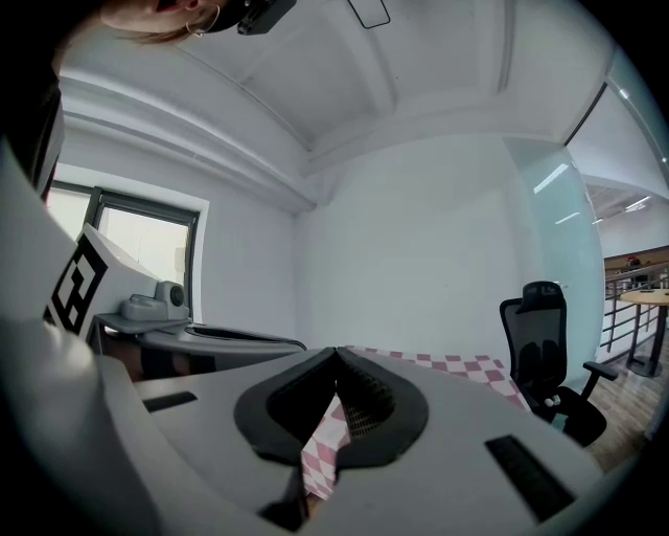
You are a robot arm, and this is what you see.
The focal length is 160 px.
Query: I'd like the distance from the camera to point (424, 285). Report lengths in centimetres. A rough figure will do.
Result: 121 centimetres
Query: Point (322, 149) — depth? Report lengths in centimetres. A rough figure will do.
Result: 195 centimetres
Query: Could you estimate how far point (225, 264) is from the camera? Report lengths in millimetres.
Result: 1147 millimetres
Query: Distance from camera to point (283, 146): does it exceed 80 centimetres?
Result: yes
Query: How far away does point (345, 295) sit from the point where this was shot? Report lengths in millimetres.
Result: 1535 millimetres
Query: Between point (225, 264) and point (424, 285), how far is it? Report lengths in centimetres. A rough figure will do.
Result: 166 centimetres
